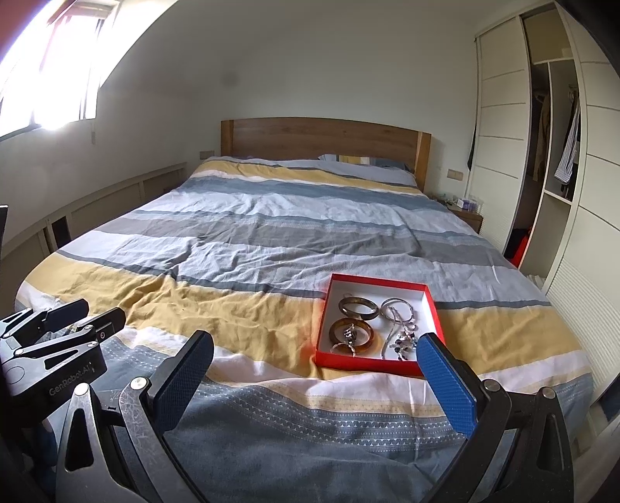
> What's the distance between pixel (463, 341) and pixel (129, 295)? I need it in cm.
67.8 centimeters or so.
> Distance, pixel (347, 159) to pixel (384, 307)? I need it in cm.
Approximately 163.5 centimeters.
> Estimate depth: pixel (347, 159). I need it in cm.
Maybe 179.6 centimeters.
